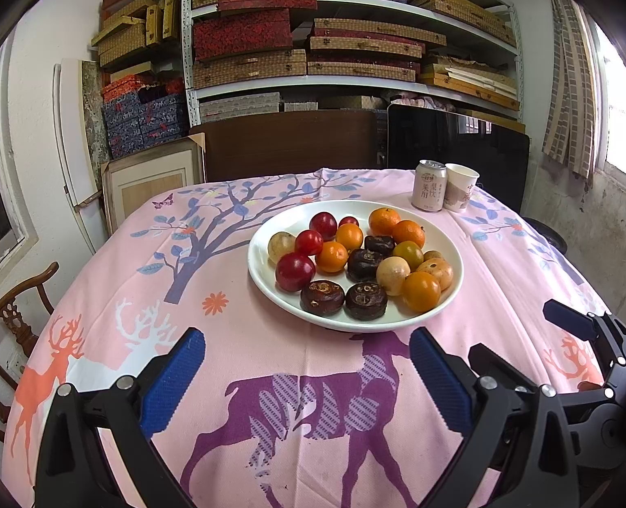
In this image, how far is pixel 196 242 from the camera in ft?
1.20

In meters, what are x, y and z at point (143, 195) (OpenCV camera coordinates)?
(-0.856, -0.308, 1.040)

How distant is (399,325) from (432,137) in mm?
1129

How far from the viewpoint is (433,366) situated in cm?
8.1

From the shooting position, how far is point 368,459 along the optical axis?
0.423 feet

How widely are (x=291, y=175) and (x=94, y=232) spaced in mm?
1234

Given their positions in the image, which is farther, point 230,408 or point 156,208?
point 156,208

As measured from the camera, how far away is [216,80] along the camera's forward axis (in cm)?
89.2

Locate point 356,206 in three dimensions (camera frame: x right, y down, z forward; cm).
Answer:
(7.0, -7.6, 39.2)

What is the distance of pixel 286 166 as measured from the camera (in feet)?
3.69

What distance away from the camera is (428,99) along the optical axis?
41.21 inches

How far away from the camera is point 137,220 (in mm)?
441

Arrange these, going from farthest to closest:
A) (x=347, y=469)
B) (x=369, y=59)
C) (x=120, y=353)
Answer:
(x=369, y=59) > (x=120, y=353) > (x=347, y=469)

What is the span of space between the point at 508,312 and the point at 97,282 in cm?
55.6

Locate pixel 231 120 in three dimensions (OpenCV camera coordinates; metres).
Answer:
(-0.374, -0.629, 1.009)

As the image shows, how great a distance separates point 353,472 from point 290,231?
0.984ft

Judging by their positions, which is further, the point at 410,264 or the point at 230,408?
the point at 410,264

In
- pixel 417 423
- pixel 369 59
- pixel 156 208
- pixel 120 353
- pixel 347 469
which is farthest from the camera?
pixel 369 59

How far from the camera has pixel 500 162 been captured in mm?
1043

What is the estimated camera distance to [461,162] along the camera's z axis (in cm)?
105.7

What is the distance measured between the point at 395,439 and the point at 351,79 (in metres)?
1.27

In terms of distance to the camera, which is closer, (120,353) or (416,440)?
(416,440)

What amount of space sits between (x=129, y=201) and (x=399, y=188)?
126.9cm
